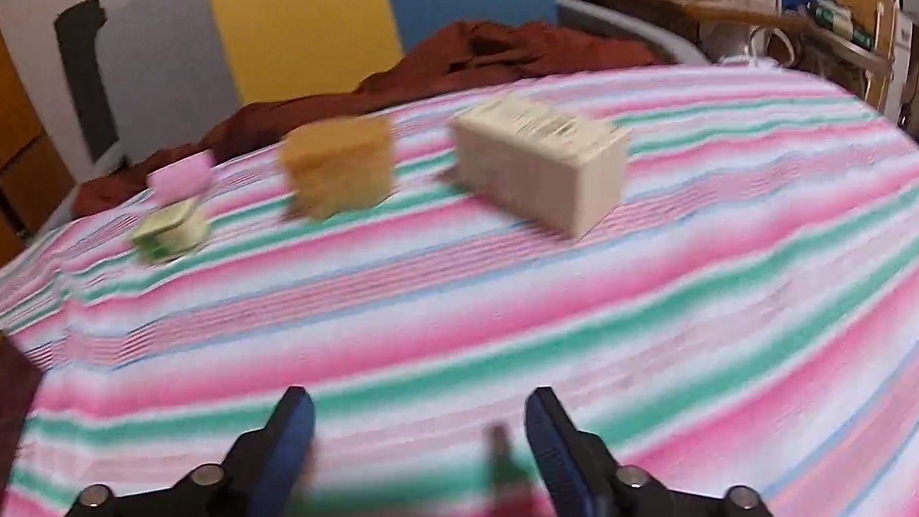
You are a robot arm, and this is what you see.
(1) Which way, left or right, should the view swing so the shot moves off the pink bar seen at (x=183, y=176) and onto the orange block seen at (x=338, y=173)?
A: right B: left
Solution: A
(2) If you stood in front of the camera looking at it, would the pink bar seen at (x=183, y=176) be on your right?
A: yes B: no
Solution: A
